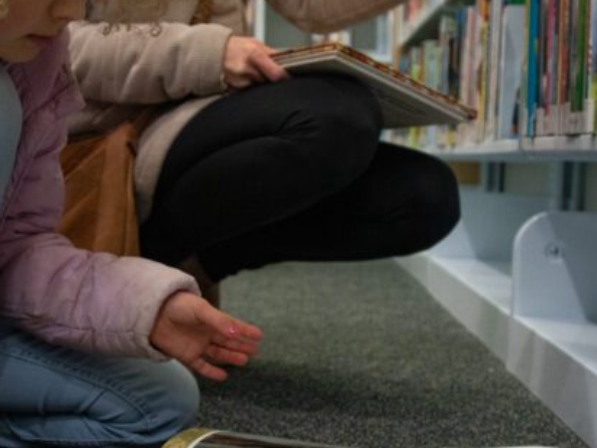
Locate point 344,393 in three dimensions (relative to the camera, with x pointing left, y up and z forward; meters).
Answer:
(-0.06, -0.21, 1.18)

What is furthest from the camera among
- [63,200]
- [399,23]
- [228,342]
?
[399,23]

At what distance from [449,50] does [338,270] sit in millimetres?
719

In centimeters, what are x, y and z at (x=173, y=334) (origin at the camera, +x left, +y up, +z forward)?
(11, -10, 81)

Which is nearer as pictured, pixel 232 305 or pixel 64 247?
pixel 64 247

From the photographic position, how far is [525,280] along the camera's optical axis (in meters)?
1.34

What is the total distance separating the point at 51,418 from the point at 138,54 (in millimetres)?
422

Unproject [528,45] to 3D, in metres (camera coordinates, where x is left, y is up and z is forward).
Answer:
(-0.36, 0.28, 1.50)

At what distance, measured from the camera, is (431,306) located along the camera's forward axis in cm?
199

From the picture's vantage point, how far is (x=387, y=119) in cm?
131

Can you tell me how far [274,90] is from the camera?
108cm

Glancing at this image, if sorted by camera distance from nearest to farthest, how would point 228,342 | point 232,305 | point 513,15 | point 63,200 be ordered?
point 228,342 < point 63,200 < point 513,15 < point 232,305

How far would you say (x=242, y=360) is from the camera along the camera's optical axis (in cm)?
78

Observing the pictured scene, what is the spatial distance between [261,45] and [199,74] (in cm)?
9

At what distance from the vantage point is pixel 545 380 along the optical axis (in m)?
1.17

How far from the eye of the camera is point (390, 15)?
10.6ft

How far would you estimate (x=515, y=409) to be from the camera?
1.14 meters

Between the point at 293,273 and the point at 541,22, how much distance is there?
1.23 meters

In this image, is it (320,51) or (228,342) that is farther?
(320,51)

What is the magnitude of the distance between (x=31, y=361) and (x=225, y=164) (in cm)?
32

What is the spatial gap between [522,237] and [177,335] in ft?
2.22

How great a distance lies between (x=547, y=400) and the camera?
1.16 m
